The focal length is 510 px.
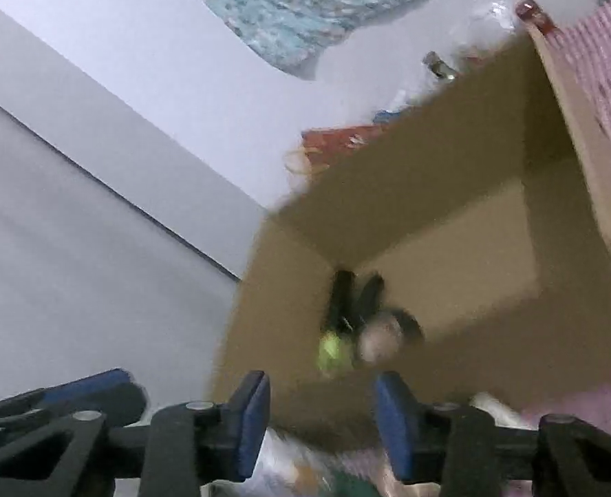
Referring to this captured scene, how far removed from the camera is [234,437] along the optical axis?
0.09m

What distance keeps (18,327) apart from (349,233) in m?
0.98

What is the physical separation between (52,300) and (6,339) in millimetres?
169

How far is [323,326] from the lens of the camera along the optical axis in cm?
53.3

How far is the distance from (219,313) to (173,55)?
779mm

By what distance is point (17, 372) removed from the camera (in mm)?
1077

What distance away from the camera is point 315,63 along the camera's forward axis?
61.24 inches

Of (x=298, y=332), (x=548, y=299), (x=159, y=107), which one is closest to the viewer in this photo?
(x=548, y=299)

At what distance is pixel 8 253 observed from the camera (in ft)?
3.81

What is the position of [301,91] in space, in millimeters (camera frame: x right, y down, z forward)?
(-15, -519, 1643)

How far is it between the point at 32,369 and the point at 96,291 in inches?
11.27

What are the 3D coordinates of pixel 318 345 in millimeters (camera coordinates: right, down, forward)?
(14, 100, 519)

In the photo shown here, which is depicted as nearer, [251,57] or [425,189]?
[425,189]

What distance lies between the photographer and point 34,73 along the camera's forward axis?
1.12 meters

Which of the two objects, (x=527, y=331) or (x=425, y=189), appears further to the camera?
(x=425, y=189)

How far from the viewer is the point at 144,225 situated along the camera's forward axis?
1475 mm

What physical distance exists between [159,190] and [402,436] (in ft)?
4.25

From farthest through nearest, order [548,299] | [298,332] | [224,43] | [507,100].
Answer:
1. [224,43]
2. [298,332]
3. [507,100]
4. [548,299]

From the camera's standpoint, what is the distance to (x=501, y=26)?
129.0 centimetres

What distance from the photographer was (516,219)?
426mm

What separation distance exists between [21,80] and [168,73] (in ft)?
1.32

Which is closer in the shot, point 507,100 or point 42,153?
point 507,100

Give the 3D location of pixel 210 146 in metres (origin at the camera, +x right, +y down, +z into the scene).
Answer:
(-0.247, -0.266, 1.297)
